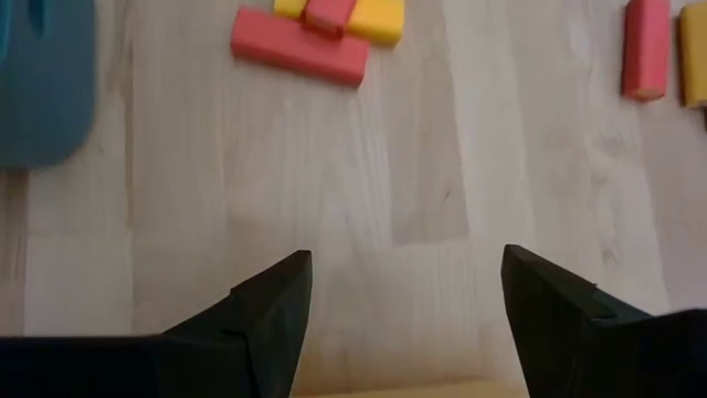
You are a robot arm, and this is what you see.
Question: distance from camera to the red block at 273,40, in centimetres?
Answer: roughly 19.4 cm

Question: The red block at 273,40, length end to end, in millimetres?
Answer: roughly 73 mm

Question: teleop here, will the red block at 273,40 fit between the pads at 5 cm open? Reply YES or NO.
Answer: YES

